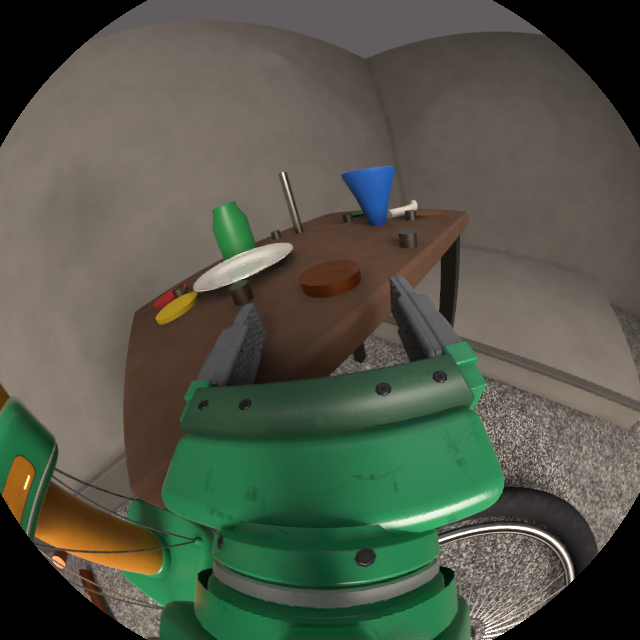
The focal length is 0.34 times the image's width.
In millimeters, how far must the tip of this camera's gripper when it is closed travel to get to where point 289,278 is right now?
156

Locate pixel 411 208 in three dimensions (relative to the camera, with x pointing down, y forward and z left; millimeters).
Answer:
(-302, 505, -248)

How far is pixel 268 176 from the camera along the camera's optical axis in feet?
3.30

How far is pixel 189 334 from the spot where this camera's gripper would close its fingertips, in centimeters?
18.4

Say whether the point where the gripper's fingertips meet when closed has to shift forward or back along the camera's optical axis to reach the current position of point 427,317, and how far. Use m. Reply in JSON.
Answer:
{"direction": "back", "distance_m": 0.058}

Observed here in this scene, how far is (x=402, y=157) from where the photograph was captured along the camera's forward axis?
1.68 metres

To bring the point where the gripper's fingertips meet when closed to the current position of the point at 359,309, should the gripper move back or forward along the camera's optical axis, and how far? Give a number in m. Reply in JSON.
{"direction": "forward", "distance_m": 0.040}

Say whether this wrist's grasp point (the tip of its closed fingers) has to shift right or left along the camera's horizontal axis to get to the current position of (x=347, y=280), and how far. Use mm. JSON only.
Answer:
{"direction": "right", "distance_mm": 25}

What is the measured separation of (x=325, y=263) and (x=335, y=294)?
0.07m

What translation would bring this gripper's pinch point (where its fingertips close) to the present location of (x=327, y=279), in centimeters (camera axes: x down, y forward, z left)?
(-3.3, 7.2, -0.5)

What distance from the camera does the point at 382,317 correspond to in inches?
8.68

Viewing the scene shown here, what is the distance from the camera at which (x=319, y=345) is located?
0.549ft

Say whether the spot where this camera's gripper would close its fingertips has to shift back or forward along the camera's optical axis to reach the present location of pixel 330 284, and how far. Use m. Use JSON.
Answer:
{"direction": "forward", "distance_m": 0.061}

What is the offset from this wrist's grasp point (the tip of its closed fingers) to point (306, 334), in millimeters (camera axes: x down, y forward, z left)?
(21, 26, 14)

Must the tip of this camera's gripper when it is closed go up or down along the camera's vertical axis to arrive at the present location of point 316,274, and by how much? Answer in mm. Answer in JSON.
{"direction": "up", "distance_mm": 42}

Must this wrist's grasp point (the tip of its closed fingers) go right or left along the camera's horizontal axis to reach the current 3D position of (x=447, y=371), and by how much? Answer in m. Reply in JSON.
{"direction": "right", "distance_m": 0.036}

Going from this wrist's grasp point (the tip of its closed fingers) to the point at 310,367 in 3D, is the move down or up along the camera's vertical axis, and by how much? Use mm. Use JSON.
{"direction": "down", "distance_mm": 45}

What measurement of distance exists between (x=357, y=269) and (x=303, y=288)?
62mm

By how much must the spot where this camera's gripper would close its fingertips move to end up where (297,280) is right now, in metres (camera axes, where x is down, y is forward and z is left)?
(-0.042, 0.128, 0.032)

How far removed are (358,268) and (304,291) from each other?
2.52 inches
